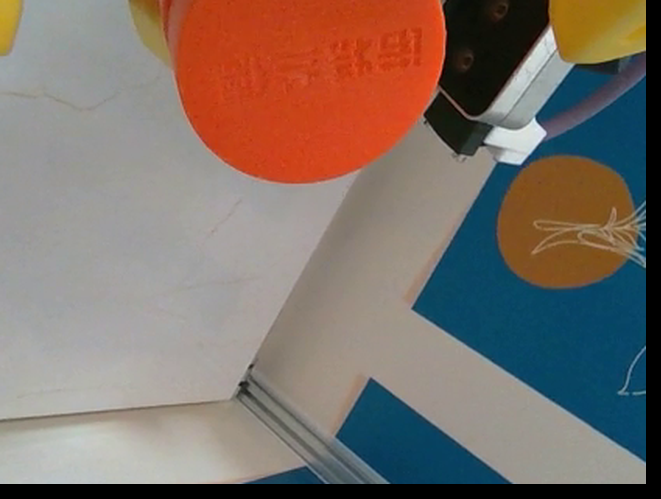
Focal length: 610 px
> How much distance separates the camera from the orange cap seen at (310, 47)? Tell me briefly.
4.0 in, roughly.
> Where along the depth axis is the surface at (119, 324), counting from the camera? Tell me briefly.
That's 23.6 in.
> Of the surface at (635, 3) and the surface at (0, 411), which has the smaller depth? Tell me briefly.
That would be the surface at (635, 3).
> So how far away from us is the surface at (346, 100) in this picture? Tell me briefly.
4.4 in, roughly.
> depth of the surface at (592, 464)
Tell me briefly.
Close to 26.9 in.
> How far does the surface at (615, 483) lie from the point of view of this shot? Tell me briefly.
That's 26.4 in.
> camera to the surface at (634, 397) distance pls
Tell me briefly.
Close to 26.6 in.
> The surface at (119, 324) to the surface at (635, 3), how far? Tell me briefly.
I'd say 23.1 in.
